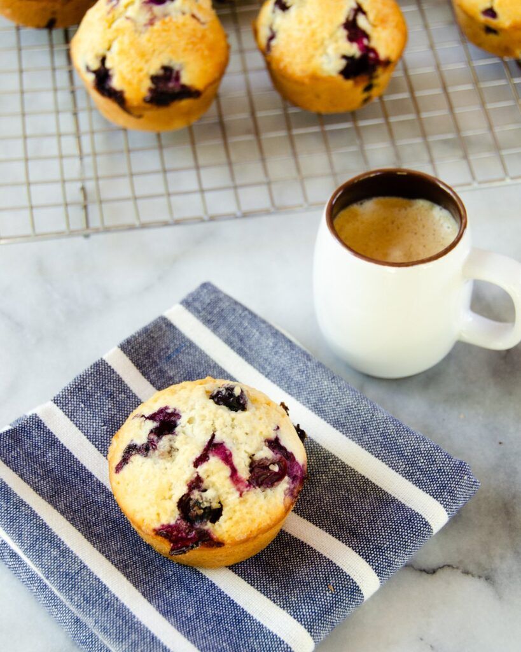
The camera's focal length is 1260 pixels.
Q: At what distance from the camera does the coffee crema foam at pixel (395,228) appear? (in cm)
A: Approximately 56.7 centimeters
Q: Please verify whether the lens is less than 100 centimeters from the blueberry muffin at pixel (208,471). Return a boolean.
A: True
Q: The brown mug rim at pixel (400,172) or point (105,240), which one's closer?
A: The brown mug rim at pixel (400,172)
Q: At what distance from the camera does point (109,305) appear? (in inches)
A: Approximately 25.0 inches
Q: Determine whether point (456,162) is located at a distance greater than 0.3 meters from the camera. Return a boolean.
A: True
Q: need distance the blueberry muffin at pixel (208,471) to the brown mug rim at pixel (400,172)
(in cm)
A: Approximately 16.4 centimeters
